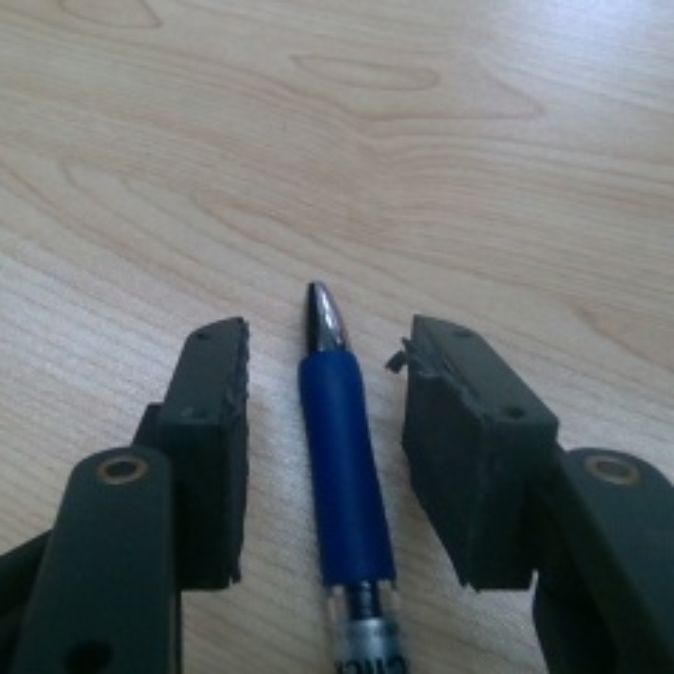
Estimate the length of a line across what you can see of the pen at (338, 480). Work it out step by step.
Real size ≈ 1.0 cm
Endpoints: (313, 484), (374, 476)
Apparent size = √((374 - 313)² + (484 - 476)²) = 62 px
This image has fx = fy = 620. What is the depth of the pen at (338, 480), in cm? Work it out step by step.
Depth = focal length × real size / apparent size = 620 × 1.0 / 62 = 10.0 cm
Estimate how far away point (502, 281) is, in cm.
12.5
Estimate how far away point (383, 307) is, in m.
0.124
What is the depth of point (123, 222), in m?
0.136
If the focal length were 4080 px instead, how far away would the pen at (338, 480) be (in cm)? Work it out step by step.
Depth = focal length × real size / apparent size = 4080 × 1.0 / 62 = 65.8 cm
